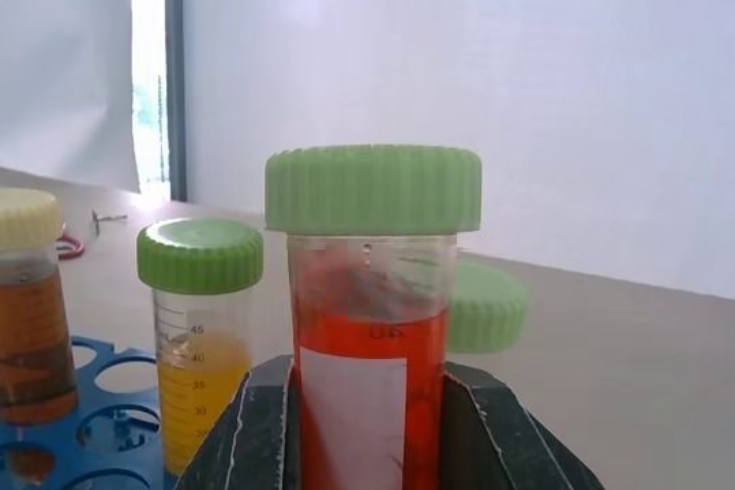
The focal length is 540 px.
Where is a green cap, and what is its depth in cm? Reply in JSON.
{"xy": [187, 257], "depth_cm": 14.1}
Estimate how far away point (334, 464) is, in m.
0.082
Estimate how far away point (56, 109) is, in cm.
89.6
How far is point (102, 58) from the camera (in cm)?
89.5
